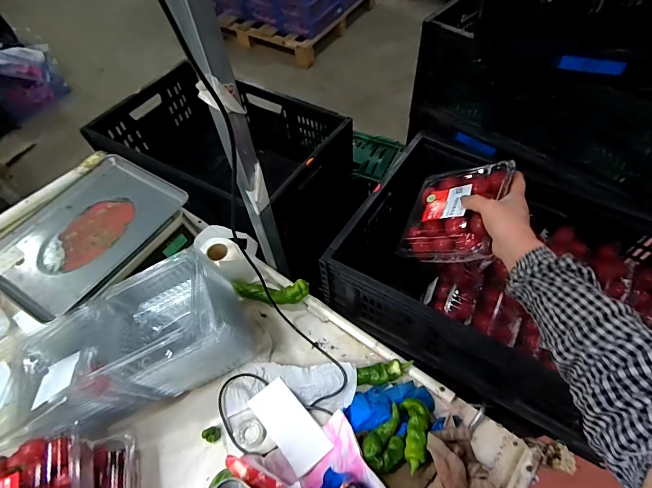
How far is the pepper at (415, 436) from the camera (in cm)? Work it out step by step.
Endpoints: (409, 397), (415, 473)
Actual size ~ 12.3 cm
Size in the image = sqrt((415 - 409)**2 + (473 - 397)**2) = 76 px
Focal length ~ 360 px
Depth = focal length * actual size / size in the image = 360 * 12.3 / 76 = 58.3 cm
